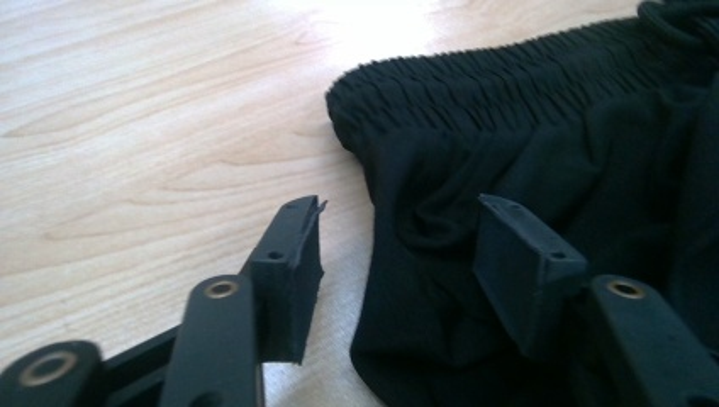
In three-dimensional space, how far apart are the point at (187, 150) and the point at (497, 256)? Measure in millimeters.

121

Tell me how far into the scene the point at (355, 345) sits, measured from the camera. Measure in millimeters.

89

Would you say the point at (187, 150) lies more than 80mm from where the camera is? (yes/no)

yes

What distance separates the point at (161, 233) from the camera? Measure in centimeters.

12.7

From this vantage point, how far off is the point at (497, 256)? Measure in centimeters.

8.6

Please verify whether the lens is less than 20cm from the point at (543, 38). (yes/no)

yes

